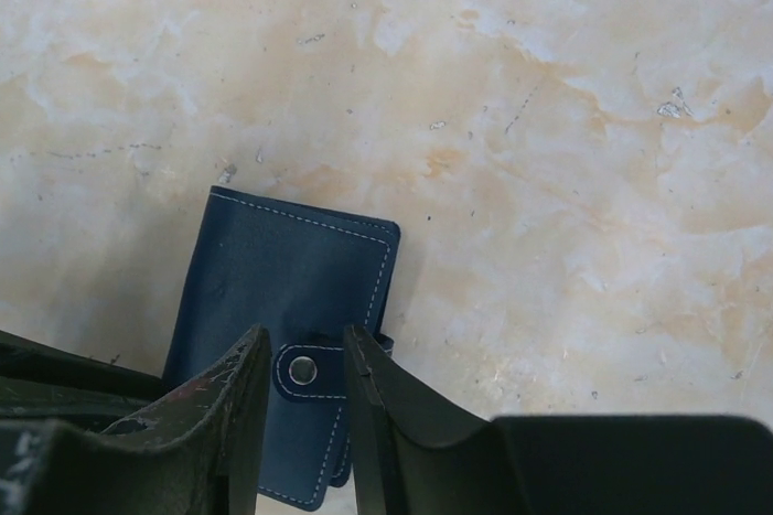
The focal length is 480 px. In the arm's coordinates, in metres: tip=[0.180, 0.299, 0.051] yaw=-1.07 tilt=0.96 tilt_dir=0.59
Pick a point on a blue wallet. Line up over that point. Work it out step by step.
Blue wallet: pixel (292, 261)
Where the gripper would land: (318, 329)
Gap right in the picture ≈ -0.010 m
Gap up in the picture ≈ 0.025 m
Picture right, in the arm's axes = (cos(yaw), sin(yaw)) = (cos(-1.07), sin(-1.07)) = (0.480, -0.877)
Picture up, in the arm's axes = (-sin(yaw), cos(yaw)) = (0.877, 0.480)
Move = gap right · picture right + gap up · picture up = -0.010 · (0.480, -0.877) + 0.025 · (0.877, 0.480) = (0.017, 0.021) m
Target = tip + move = (0.180, 0.299) + (0.017, 0.021) = (0.197, 0.320) m
Distance to move = √(0.017² + 0.021²) = 0.027 m
Lined up before moving (within 0.02 m)? 0.027 ≥ 0.02, so no
